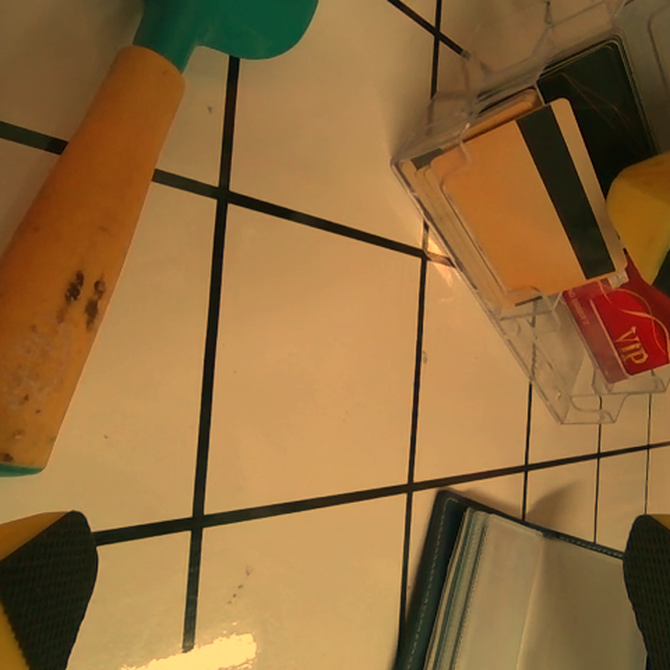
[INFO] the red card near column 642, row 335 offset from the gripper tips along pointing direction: 19 cm.
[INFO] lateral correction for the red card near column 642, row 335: Right.
